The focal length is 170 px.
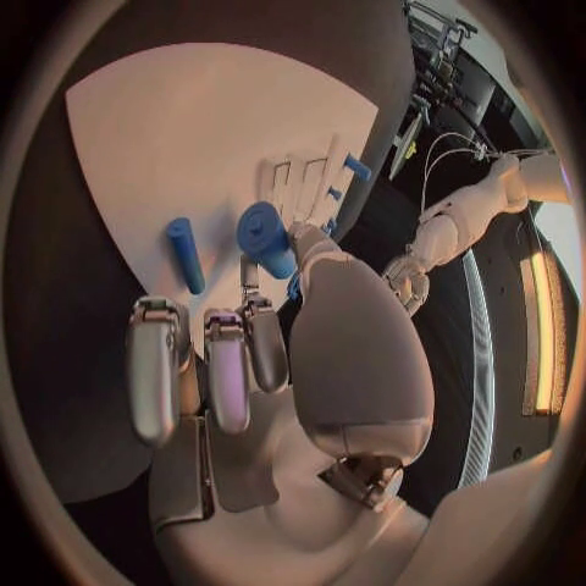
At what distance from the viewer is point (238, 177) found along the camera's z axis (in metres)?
0.106

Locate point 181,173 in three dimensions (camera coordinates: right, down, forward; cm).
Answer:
(-6.0, -5.3, 7.1)

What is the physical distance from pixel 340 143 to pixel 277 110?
0.423 ft

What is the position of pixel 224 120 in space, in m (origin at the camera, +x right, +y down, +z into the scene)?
(-0.038, -0.081, 0.071)

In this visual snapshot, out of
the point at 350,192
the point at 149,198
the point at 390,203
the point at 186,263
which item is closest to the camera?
the point at 149,198

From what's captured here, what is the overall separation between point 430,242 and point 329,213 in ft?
0.761

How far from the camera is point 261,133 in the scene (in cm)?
9.7

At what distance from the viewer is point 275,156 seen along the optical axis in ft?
0.395

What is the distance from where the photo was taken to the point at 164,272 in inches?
3.73

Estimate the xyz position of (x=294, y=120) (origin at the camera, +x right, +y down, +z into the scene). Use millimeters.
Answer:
(5, -117, 109)

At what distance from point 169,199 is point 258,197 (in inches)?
3.09

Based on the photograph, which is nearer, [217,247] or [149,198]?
[149,198]

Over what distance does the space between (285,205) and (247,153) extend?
0.061 metres

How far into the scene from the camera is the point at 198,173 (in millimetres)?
80

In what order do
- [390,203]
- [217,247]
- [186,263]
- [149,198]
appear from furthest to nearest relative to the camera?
1. [390,203]
2. [217,247]
3. [186,263]
4. [149,198]

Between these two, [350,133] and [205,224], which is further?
[350,133]

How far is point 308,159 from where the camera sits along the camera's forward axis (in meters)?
0.128

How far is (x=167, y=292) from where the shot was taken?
0.105m

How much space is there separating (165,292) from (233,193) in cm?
7.9

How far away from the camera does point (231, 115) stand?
7.2 centimetres

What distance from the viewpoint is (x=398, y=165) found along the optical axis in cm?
118.6

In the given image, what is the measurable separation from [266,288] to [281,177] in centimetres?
16.0

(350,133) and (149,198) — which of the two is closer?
(149,198)
